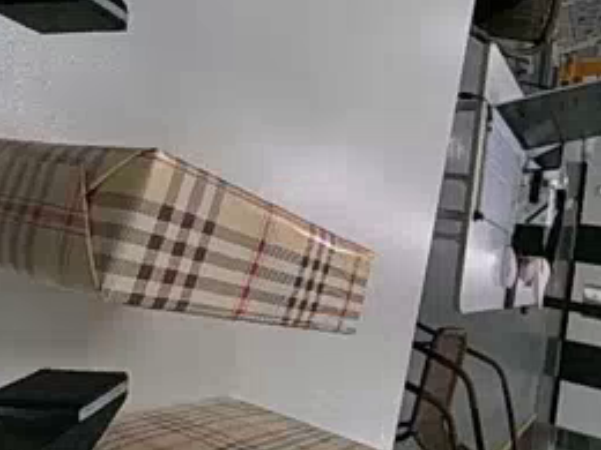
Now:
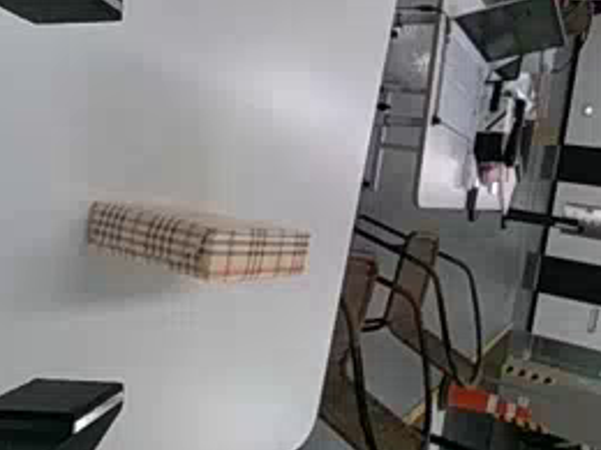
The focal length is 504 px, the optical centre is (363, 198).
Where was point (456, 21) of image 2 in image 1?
[497, 110]
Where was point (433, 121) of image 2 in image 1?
[475, 216]
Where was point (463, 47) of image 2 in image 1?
[503, 135]
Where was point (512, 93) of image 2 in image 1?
[550, 183]
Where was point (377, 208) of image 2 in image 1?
hidden
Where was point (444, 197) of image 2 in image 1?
[485, 298]
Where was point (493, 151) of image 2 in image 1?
[533, 245]
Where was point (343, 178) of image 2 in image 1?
[399, 309]
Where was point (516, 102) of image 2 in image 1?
[557, 193]
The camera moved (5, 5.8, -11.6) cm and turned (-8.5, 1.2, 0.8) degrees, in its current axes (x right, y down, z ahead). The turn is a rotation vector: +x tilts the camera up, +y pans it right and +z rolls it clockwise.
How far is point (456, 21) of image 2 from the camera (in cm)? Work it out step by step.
In image 1: (497, 110)
Lens distortion: small
With the camera's turn undone = (497, 110) rotated by (8.5, -1.2, -0.8) degrees = (489, 29)
Parallax in x = 489 - 456 = 33 px
Pixels from centre = 489 - 363 = 126 px
Depth = (focal length · move right - pixels from centre · move ahead) / parallax = (504 · 5 - 126 · (-11.6)) / 33 = (2520 - (-1461.6)) / 33 = 3981.6 / 33 = 120.7 cm
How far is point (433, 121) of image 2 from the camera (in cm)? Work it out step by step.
In image 1: (475, 216)
Lens distortion: small
With the camera's turn undone = (475, 216) rotated by (8.5, -1.2, -0.8) degrees = (464, 140)
Parallax in x = 464 - 433 = 31 px
Pixels from centre = 464 - 363 = 101 px
Depth = (focal length · move right - pixels from centre · move ahead) / parallax = (504 · 5 - 101 · (-11.6)) / 31 = (2520 - (-1171.6)) / 31 = 3691.6 / 31 = 119.1 cm
